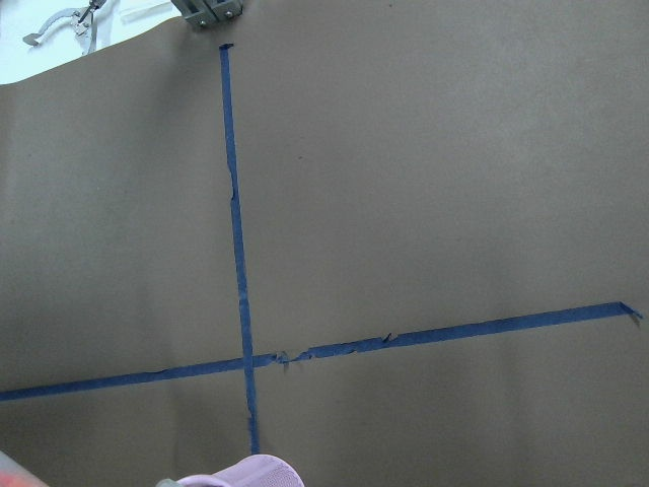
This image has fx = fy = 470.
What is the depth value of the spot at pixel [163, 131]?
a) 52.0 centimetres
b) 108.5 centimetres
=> a
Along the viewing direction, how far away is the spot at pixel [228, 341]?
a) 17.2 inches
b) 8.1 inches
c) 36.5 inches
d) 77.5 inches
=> a
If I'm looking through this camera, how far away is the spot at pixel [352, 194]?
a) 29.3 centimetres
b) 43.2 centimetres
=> b
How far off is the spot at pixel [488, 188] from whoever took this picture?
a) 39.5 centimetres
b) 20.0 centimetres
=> a
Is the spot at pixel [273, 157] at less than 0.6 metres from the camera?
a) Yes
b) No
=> a
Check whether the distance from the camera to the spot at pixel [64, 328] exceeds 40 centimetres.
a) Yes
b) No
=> a
